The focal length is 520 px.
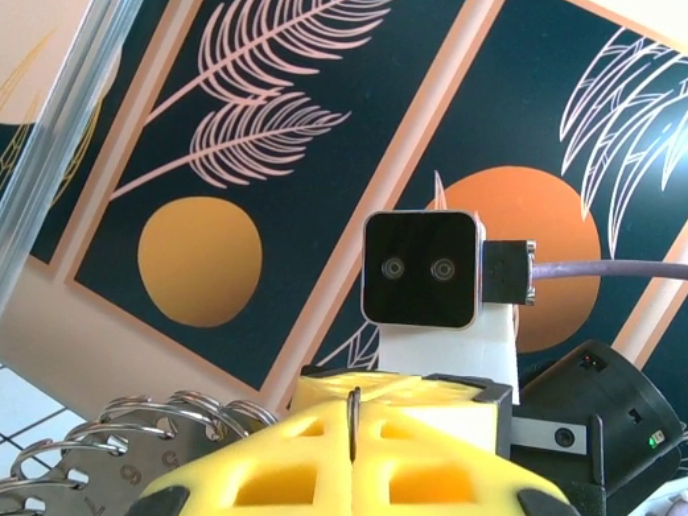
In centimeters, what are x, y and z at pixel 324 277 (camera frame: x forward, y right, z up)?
(67.6, -2.6, -2.5)

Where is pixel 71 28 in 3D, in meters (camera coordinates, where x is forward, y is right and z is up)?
(0.650, -0.347, 0.293)

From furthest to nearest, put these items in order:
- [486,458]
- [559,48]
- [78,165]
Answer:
[78,165] > [559,48] > [486,458]

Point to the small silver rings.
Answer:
(106,450)

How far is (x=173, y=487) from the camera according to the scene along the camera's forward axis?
6.5cm

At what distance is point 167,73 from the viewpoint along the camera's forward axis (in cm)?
68.5

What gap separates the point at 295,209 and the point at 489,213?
243 millimetres

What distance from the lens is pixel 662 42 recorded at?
587 mm

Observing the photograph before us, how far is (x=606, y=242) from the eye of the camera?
0.618 metres

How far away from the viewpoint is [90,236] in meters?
0.723

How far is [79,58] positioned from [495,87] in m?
0.537

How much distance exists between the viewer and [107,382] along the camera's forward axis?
28.75 inches

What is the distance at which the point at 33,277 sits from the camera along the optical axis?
2.438ft

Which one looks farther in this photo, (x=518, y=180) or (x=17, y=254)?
(x=17, y=254)

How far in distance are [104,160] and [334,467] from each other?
73.8 cm

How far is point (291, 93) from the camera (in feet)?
2.170

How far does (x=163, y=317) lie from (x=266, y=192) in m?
0.226

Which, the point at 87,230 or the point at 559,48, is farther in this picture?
the point at 87,230
